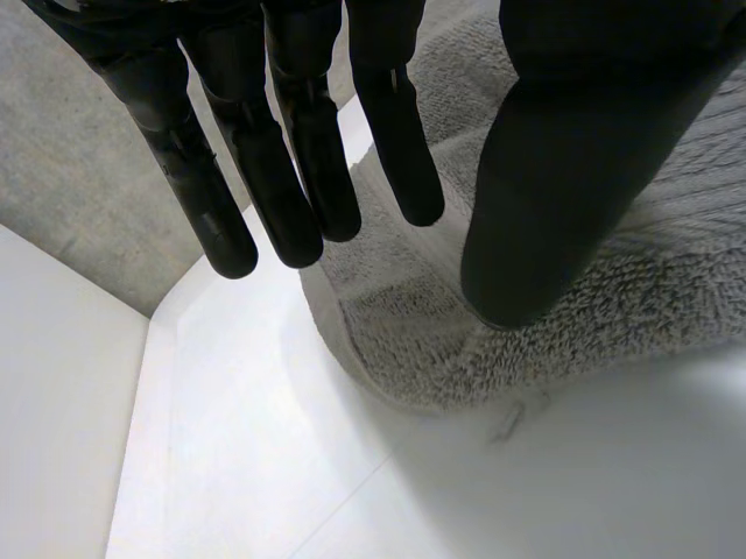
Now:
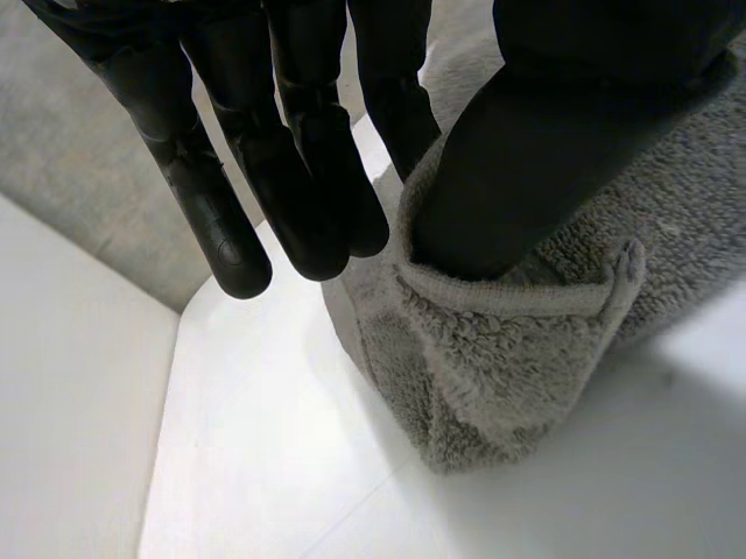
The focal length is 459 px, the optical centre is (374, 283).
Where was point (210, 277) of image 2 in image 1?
[180, 278]
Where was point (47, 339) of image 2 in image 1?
[1, 344]
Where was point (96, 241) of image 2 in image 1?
[57, 242]
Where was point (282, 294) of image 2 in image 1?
[256, 291]
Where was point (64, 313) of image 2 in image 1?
[22, 317]
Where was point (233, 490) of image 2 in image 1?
[204, 498]
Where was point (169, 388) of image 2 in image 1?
[137, 394]
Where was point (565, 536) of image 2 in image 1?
[565, 528]
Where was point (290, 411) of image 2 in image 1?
[265, 411]
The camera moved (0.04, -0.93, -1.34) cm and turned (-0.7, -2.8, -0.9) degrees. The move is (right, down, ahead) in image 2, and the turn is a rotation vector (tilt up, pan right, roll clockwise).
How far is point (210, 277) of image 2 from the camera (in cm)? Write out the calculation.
Same point in image 1: (180, 278)
Lens distortion: small
Corrected for the turn = (180, 278) rotated by (0.7, 2.8, 0.9) degrees = (206, 270)
Disparity in y = 270 - 277 = -7 px, too small to triangulate
Depth ≈ 67.9 cm
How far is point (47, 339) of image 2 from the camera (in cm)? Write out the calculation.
Same point in image 1: (1, 344)
Lens distortion: small
Corrected for the turn = (1, 344) rotated by (0.7, 2.8, 0.9) degrees = (37, 331)
Disparity in x = 37 - 47 = -10 px
Pixels from centre = 37 - 374 = -337 px
Depth = (focal length × move right - pixels from centre × move ahead) / disparity = (459 × 0.04 - (-337) × (-1.34)) / (-10) = (18.36 - 451.58) / (-10) = -433.22 / (-10) = 43.3 cm
